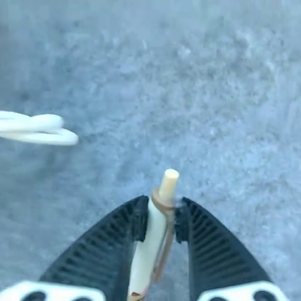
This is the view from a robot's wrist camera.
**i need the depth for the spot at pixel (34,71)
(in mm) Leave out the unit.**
206

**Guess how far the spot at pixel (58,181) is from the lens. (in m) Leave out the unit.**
0.205

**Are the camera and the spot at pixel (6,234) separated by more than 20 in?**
No.

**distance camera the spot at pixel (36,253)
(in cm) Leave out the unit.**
21.3

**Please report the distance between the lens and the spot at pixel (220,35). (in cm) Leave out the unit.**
16.4

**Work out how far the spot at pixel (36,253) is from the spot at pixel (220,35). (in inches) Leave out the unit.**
7.6

